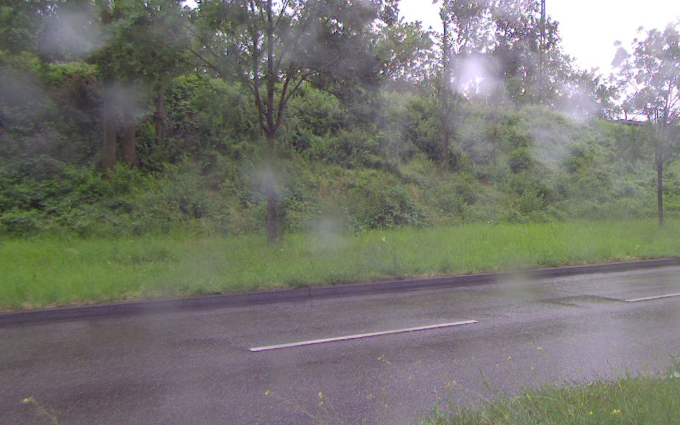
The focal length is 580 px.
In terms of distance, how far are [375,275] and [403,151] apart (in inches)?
535

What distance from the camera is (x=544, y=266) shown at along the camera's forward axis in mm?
12052

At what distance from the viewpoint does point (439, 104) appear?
23557mm

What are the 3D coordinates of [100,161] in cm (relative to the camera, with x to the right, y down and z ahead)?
(-706, -147, 1794)

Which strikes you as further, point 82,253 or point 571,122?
point 571,122

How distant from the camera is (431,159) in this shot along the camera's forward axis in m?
23.9

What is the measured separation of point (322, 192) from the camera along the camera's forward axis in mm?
17860

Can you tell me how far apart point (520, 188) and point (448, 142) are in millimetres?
4370

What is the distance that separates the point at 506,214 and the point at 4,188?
14.9m

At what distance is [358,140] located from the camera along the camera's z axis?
2206cm

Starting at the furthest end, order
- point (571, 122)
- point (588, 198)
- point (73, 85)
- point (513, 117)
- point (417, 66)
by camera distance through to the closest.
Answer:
point (417, 66)
point (571, 122)
point (513, 117)
point (588, 198)
point (73, 85)

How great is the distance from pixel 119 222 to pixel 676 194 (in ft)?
79.7

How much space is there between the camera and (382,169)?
21549 mm

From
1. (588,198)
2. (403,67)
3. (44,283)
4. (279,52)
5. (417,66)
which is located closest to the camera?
(44,283)

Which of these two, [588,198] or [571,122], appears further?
[571,122]

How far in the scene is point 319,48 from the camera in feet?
37.6

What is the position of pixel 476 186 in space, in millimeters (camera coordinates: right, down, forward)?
(5488, -982, 22636)

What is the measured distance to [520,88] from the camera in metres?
75.4

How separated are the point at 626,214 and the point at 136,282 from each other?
65.1 feet

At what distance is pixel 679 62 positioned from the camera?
1816 centimetres

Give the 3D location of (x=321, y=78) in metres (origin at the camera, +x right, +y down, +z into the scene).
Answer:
(-0.44, -3.20, 14.37)

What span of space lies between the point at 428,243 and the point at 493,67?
14.2 meters

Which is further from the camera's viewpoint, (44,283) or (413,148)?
(413,148)
